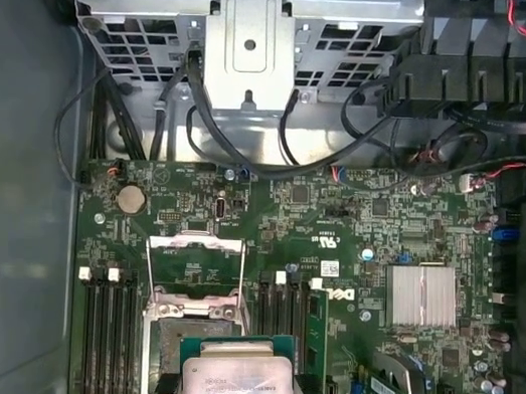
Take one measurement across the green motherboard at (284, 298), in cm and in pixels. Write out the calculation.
Physical size ≈ 30.0 cm
Endpoints: (73, 292), (491, 305)
Size in pixels = √((491 − 73)² + (305 − 292)²) = 418 px
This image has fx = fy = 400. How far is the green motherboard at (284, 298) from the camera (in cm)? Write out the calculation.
Depth = focal length × physical size ÷ size in pixels = 400 × 30.0 ÷ 418 = 28.7 cm
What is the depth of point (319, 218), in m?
0.289
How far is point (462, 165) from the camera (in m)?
0.288
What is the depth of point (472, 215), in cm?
28.7
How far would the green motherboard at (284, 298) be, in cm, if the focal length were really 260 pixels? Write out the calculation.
Depth = focal length × physical size ÷ size in pixels = 260 × 30.0 ÷ 418 = 18.7 cm
